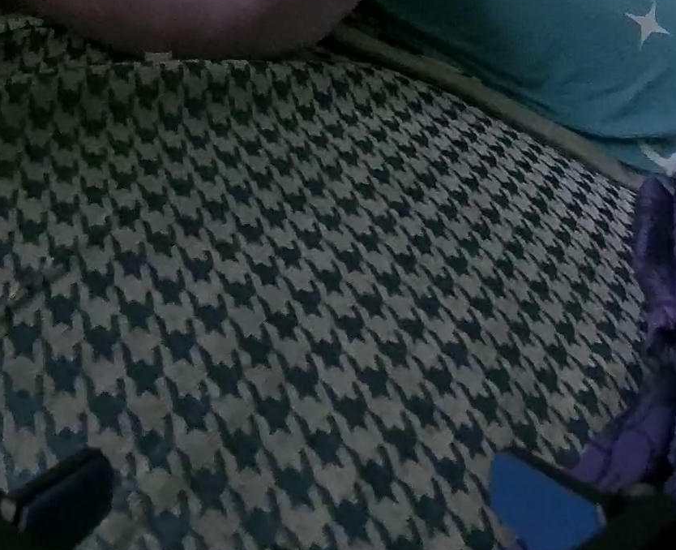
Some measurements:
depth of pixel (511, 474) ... 129 millimeters
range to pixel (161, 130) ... 356 millimeters
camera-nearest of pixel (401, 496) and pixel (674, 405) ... pixel (401, 496)
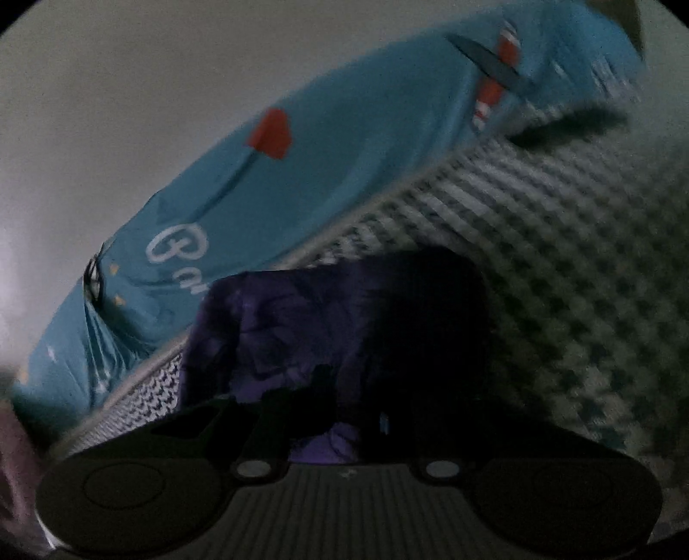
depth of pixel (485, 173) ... 295 millimeters
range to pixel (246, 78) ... 336 millimeters
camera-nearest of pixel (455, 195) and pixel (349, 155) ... pixel (455, 195)
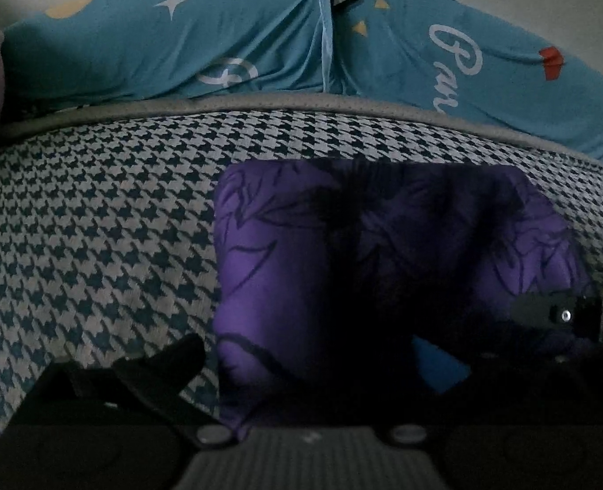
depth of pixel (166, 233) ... 229 millimeters
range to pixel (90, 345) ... 169 millimeters
